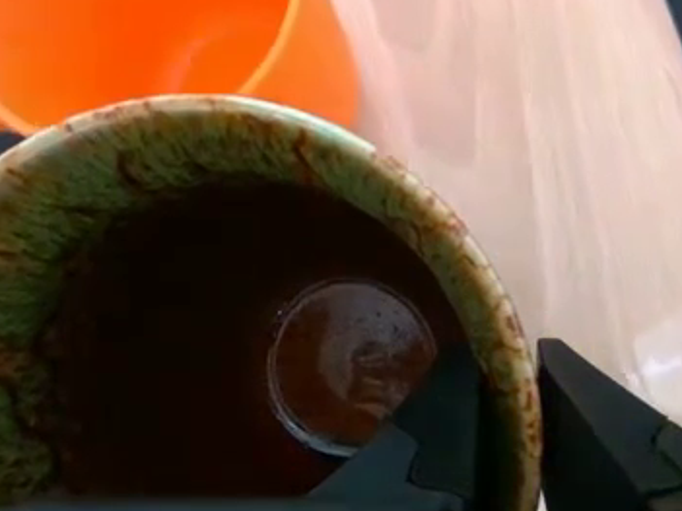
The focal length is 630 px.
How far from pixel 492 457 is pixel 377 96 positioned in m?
0.182

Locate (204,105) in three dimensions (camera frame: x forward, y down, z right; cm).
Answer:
(9.3, -2.1, -1.9)

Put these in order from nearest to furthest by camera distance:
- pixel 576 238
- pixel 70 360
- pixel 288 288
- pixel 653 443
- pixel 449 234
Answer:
pixel 653 443 < pixel 449 234 < pixel 70 360 < pixel 288 288 < pixel 576 238

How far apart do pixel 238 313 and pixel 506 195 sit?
0.111m

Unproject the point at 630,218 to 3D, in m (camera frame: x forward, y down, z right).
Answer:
(0.216, -0.014, 0.105)

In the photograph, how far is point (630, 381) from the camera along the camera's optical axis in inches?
8.13

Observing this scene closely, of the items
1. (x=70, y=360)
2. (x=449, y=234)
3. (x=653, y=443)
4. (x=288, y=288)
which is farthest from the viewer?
(x=288, y=288)

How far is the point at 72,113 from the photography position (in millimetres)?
195

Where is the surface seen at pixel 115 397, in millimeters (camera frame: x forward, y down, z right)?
(145, 31, -48)

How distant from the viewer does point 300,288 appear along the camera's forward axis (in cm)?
17.9

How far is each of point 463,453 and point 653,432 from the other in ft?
0.073

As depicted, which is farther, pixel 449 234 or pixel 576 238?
pixel 576 238

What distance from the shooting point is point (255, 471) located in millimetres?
164

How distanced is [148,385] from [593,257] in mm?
152

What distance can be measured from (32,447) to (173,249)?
46 mm

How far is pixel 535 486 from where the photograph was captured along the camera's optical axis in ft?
0.256

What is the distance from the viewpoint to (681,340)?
20.5 cm

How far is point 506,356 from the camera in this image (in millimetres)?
83

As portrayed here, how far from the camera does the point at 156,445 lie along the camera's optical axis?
150mm

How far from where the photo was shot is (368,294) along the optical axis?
0.577 feet

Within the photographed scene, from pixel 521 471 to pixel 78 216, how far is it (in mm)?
86

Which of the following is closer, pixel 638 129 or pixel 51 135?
pixel 51 135

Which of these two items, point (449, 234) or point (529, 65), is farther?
point (529, 65)
